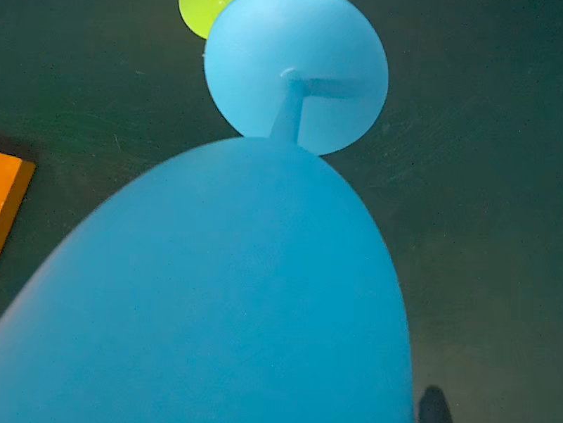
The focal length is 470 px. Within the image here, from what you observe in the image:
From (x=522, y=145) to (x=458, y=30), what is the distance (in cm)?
11.7

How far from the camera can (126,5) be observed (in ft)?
1.471

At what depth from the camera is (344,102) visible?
16.9 cm

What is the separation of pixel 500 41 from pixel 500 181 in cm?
12.6

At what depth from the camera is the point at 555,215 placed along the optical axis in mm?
375

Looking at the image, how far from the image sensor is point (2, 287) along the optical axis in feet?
1.431

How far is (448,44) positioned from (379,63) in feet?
0.941

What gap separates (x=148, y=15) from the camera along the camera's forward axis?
444 mm

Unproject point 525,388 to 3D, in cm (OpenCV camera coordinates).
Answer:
(19.8, 13.5, 36.8)

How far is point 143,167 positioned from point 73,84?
90 millimetres

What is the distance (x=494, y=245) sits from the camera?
0.381 meters

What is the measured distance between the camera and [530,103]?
1.267ft

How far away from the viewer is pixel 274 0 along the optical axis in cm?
15.5

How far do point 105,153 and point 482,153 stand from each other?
31.8 centimetres

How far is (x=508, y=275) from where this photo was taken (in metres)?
0.377

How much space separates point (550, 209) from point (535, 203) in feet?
0.046

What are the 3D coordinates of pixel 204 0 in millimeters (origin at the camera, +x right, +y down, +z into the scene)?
(-65, -178, 435)

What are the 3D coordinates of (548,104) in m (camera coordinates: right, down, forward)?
(0.242, -0.090, 0.383)
